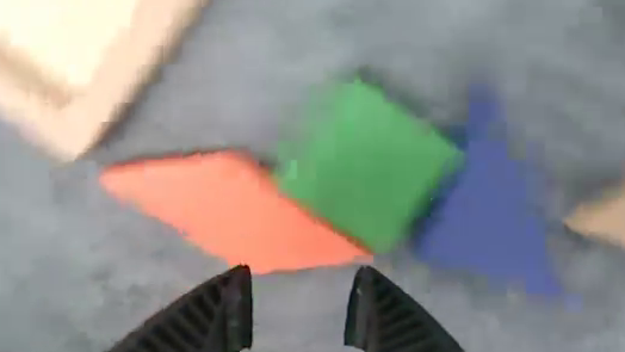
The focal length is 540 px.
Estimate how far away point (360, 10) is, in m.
0.135
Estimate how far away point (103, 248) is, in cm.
15.7
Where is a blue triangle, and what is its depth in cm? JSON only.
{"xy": [483, 228], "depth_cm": 14.4}
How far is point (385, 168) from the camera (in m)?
0.138
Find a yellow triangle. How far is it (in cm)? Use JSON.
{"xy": [624, 218], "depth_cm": 14.8}
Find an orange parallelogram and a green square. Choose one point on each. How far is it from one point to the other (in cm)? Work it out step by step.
Orange parallelogram: at (218, 197), depth: about 14.4 cm
Green square: at (369, 165), depth: about 13.8 cm
Gap across the image: about 4.0 cm
Depth gap = 14.4 - 13.8 = 0.6 cm
Total distance = sqrt(gap across the image^2 + depth gap^2) = sqrt(4.0^2 + 0.6^2) = 4.0 cm
